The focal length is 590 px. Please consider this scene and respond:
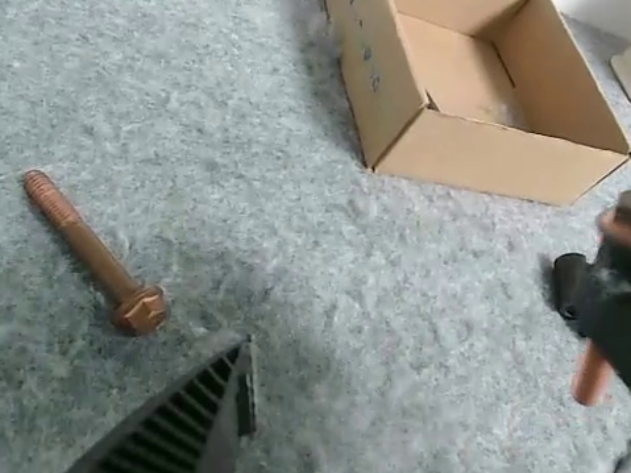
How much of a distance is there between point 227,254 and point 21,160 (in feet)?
0.285

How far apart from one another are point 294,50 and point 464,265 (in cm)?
15.4

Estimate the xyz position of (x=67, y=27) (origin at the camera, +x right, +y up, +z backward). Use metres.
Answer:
(-0.114, 0.096, -0.276)

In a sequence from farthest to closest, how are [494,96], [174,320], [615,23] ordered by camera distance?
[615,23], [494,96], [174,320]

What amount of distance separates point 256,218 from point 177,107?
66mm

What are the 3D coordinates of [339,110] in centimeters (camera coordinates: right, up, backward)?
(1.3, 7.0, -33.3)

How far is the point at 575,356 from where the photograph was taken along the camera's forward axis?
310 millimetres

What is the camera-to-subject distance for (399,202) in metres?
0.314

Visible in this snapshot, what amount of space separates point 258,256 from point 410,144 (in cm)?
10.1

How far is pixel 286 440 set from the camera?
21.2cm

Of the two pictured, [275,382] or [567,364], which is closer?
[275,382]

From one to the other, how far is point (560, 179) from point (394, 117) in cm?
11.7

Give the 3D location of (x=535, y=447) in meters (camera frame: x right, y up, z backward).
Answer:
(0.097, -0.093, -0.264)

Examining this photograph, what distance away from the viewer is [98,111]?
10.11 inches

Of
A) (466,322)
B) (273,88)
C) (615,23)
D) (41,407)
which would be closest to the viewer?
(41,407)

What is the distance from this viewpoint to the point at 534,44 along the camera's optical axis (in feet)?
1.382

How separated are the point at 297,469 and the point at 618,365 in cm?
11.3

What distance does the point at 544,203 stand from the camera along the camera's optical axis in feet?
1.227

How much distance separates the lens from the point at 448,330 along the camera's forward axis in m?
0.279

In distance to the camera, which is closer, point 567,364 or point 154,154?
point 154,154

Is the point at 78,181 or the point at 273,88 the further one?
the point at 273,88

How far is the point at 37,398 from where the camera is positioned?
183 mm

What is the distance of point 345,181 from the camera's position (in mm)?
304
